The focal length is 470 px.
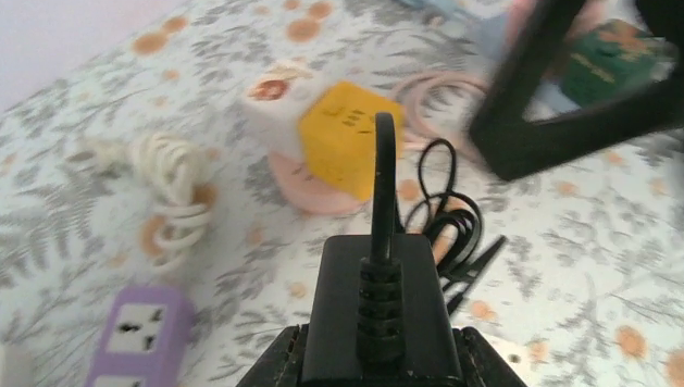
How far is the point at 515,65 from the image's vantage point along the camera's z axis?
3.92 inches

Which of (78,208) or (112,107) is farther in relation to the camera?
(112,107)

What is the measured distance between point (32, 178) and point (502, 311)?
444mm

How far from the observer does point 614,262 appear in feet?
1.169

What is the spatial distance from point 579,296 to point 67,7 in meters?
0.563

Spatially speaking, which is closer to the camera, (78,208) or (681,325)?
(681,325)

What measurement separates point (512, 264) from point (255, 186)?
232 mm

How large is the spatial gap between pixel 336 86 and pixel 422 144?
112mm

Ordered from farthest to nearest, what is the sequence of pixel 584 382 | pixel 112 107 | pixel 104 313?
1. pixel 112 107
2. pixel 104 313
3. pixel 584 382

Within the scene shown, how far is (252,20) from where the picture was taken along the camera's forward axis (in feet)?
1.854

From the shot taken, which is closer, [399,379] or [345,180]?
[399,379]

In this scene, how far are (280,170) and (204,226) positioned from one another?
2.98 inches

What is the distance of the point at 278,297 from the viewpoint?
14.66 inches

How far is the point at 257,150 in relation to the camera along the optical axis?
0.455 m

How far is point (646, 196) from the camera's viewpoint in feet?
1.260

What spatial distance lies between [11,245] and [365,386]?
459 millimetres

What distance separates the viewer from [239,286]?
1.249 ft

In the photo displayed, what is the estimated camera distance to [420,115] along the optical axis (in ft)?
1.491

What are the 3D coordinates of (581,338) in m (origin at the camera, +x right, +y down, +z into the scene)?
(0.172, 0.104, 0.329)

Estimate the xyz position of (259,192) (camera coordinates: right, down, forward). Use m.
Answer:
(-0.073, -0.001, 0.427)

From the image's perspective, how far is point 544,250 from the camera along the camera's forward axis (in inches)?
14.52

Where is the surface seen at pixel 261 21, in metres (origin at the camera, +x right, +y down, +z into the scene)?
(-0.095, -0.205, 0.562)

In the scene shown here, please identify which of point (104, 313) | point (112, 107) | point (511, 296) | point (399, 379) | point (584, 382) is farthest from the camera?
point (112, 107)
